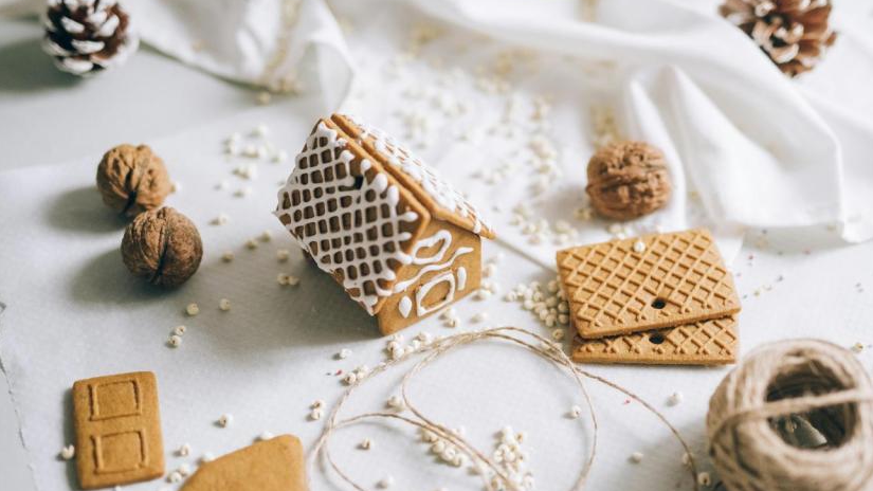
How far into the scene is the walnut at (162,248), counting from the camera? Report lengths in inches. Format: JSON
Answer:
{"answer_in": 24.1}
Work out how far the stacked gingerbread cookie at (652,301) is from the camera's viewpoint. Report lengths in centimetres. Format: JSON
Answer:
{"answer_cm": 62.0}
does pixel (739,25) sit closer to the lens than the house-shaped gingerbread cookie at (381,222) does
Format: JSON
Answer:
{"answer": false}
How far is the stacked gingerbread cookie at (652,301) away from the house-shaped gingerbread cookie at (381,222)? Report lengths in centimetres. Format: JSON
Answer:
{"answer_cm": 13.3}
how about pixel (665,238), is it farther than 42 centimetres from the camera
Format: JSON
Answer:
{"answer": true}
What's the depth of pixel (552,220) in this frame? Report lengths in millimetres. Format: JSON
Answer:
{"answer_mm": 676}
